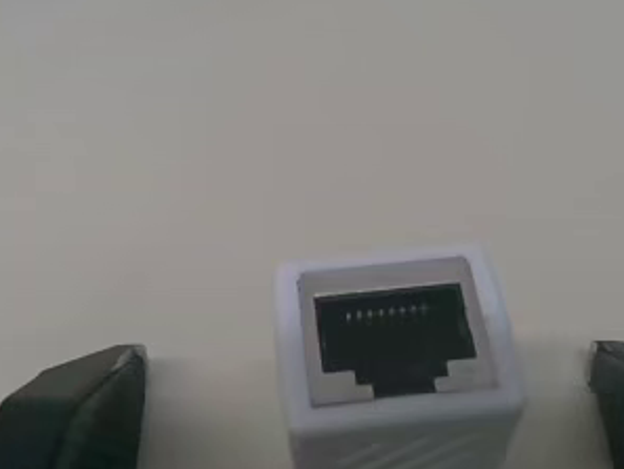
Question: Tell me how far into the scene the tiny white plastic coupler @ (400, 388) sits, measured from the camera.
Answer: 77 millimeters

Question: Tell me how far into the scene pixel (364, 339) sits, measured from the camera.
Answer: 82 millimeters

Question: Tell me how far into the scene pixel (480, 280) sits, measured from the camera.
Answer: 85 millimeters

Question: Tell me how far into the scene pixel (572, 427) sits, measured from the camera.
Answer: 97 millimeters

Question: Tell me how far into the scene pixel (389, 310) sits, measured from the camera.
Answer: 84 millimeters

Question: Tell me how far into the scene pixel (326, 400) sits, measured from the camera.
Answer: 77 millimeters

